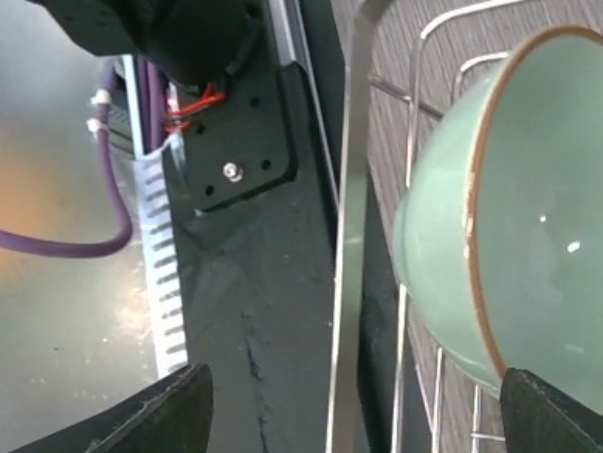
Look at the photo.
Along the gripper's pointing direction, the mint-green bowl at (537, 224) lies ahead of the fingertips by 71 millimeters.
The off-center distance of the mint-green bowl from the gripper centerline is 60 millimeters to the right.
